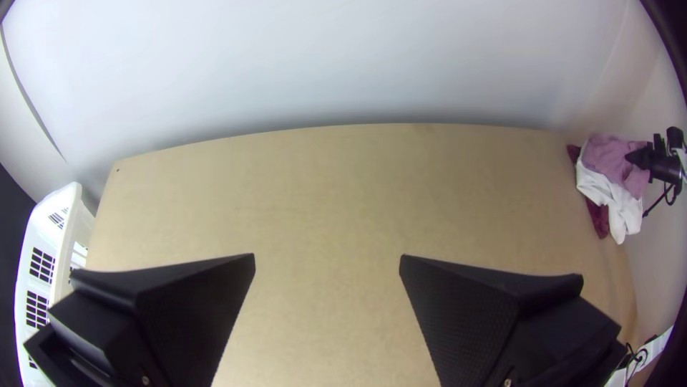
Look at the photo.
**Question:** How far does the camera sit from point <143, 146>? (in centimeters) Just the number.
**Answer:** 46.2

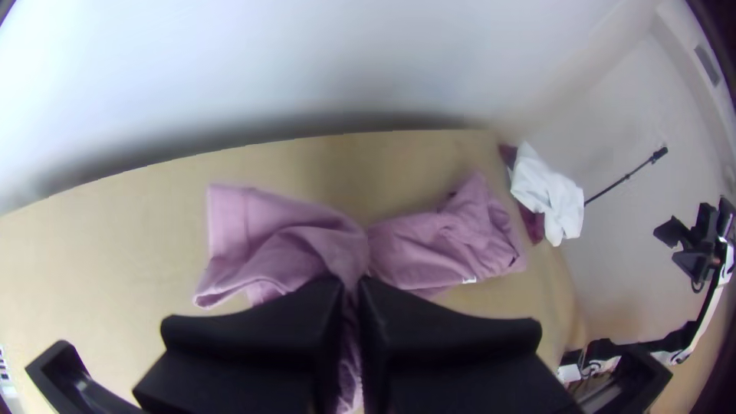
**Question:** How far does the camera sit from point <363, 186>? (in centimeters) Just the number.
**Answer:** 37.9

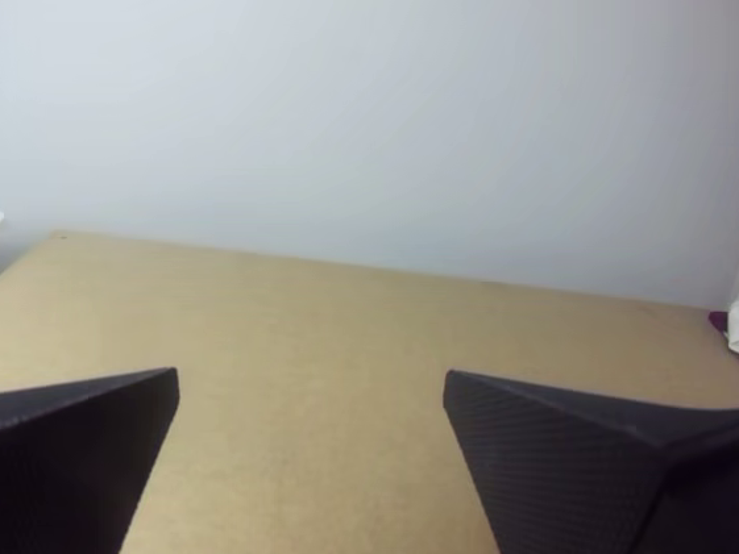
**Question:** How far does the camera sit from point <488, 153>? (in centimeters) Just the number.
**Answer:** 66.1

